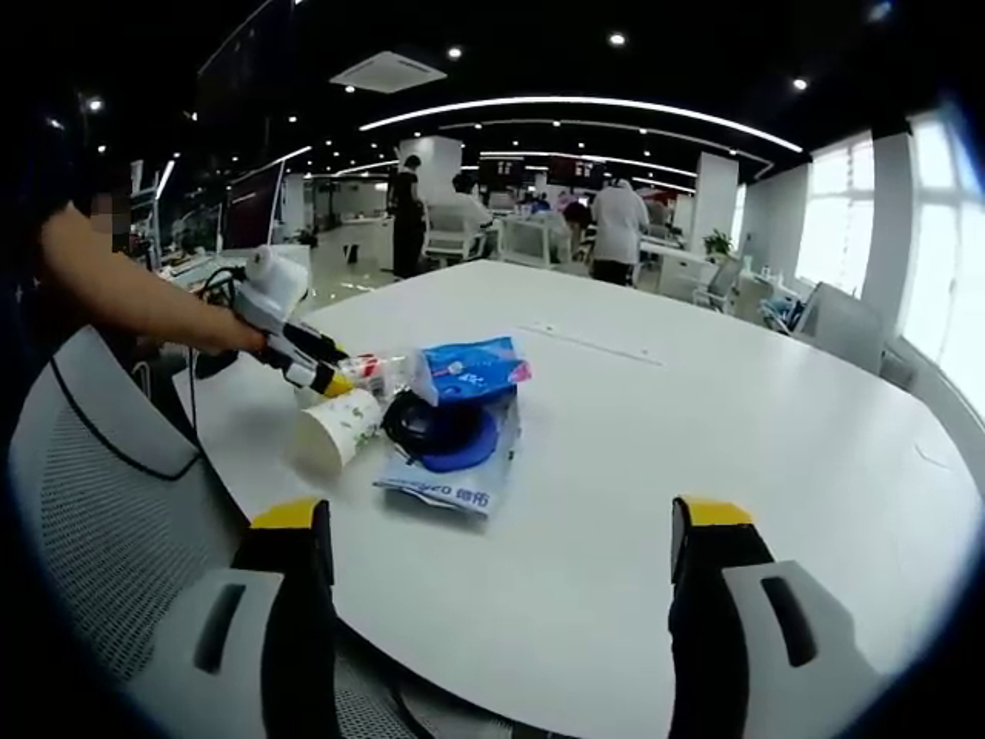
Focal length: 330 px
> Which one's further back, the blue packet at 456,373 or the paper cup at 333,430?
The blue packet
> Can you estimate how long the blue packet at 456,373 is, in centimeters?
13.6 cm
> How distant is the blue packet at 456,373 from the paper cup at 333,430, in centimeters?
14.6 cm
